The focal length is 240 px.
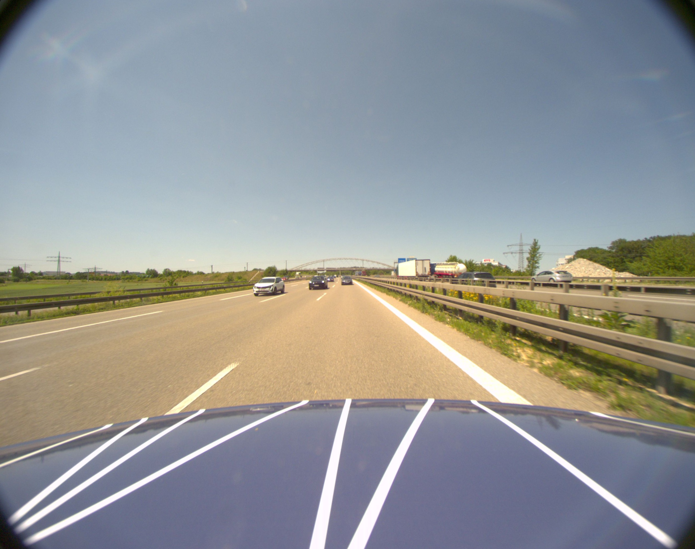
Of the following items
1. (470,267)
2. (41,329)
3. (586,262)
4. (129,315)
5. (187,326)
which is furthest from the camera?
(586,262)

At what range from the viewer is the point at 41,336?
810cm

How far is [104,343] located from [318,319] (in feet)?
20.5

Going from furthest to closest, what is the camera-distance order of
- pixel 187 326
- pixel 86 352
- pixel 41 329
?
pixel 41 329 > pixel 187 326 > pixel 86 352

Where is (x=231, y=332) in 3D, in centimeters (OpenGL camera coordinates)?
(-370, -174, -768)

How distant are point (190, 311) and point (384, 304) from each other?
10461mm

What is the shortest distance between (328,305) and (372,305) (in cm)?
251

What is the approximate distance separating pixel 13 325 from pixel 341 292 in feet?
62.5

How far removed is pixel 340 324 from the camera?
8241mm

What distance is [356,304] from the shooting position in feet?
44.3

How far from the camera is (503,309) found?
9218mm

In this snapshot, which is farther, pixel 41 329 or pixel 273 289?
pixel 273 289

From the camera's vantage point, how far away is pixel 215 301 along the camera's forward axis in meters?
18.6

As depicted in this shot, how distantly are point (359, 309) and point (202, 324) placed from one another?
21.2 ft

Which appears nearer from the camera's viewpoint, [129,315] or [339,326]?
[339,326]

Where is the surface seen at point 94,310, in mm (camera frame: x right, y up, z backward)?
(-14450, -1870, -13880)

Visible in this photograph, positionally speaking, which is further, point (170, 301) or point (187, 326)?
point (170, 301)

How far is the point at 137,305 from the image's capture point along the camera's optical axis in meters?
16.0

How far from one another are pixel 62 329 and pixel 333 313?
34.0ft

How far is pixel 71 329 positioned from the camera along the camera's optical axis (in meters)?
9.21

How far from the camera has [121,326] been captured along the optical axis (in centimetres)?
931

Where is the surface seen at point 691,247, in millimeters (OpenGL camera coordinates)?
(56776, 4948, -40393)

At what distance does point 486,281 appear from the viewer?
444 inches
